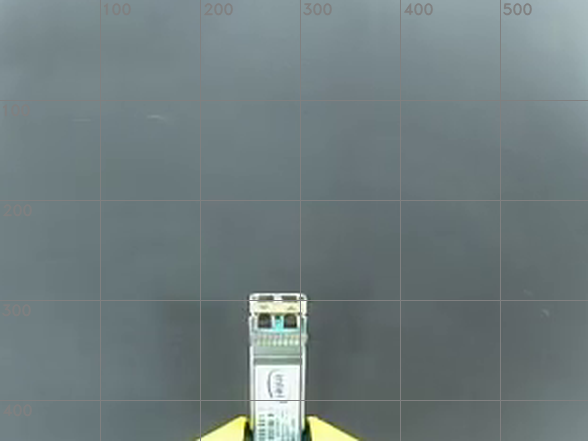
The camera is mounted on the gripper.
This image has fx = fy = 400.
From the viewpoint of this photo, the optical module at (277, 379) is 0.104 meters away.
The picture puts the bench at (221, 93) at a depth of 0.134 meters.
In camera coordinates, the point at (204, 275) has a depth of 0.116 meters.
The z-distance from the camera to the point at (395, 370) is 0.109 meters.
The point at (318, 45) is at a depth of 0.140 meters.
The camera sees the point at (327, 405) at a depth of 0.106 meters.
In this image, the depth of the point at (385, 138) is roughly 0.130 meters.
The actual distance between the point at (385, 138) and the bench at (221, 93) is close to 0.058 meters.
